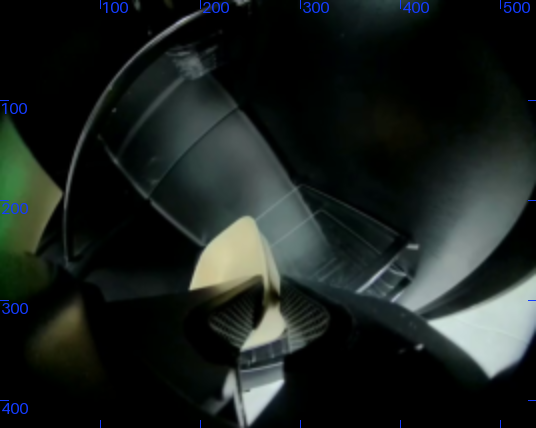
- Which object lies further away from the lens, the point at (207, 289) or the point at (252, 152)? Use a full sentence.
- Of the point at (207, 289) and the point at (252, 152), the more distant from the viewpoint is the point at (252, 152).
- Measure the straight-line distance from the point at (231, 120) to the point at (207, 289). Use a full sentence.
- The point at (207, 289) lies at a distance from the point at (231, 120) of about 0.251 m.
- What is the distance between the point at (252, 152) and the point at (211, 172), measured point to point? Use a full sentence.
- The estimated distance from the point at (211, 172) to the point at (252, 152) is 0.088 m.
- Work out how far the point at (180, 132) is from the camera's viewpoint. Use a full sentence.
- The picture puts the point at (180, 132) at a depth of 0.183 m.
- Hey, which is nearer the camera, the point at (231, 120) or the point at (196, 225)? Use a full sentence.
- Comparing the point at (231, 120) with the point at (196, 225), the nearer to the camera is the point at (231, 120).
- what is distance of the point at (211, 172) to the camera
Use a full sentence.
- The z-distance from the camera to the point at (211, 172) is 0.229 m.
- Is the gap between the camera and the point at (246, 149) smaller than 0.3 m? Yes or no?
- yes
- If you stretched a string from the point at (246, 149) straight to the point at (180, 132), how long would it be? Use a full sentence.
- The vector from the point at (246, 149) to the point at (180, 132) has a length of 0.131 m.
